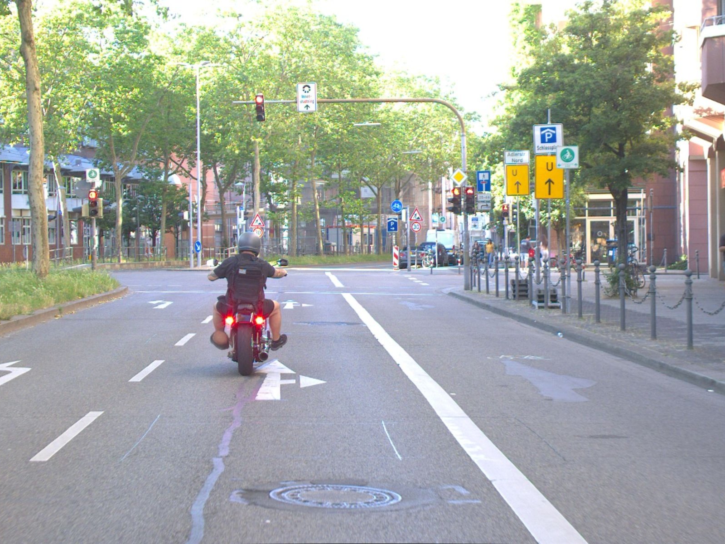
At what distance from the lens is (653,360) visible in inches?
769

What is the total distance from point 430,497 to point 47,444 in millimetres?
3693

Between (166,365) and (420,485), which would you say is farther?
(166,365)

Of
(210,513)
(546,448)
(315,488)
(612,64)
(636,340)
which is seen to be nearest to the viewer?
(210,513)

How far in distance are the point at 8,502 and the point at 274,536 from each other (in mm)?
1977

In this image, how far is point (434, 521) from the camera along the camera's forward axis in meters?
8.76

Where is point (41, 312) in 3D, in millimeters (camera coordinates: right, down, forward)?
(-6164, 761, 29779)

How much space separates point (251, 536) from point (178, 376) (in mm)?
9843

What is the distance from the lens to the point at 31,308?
98.8 feet

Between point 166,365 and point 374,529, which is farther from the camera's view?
point 166,365

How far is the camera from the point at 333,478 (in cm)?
1026

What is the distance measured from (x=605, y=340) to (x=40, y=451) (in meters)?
13.5

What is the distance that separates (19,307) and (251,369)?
1181 centimetres

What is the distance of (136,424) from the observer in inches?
521

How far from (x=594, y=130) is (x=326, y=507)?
28.1 meters

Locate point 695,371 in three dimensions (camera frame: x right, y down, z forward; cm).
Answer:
(386, 115, 1798)

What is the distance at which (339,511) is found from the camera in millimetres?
9052

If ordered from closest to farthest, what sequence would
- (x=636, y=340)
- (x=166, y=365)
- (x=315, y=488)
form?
1. (x=315, y=488)
2. (x=166, y=365)
3. (x=636, y=340)

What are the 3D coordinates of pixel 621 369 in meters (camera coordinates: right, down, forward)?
(3.23, 1.21, 19.37)

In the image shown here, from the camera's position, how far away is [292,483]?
32.7 ft

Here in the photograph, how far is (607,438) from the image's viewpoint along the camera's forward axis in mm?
12583

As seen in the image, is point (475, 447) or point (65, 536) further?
point (475, 447)

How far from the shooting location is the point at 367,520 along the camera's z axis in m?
8.82
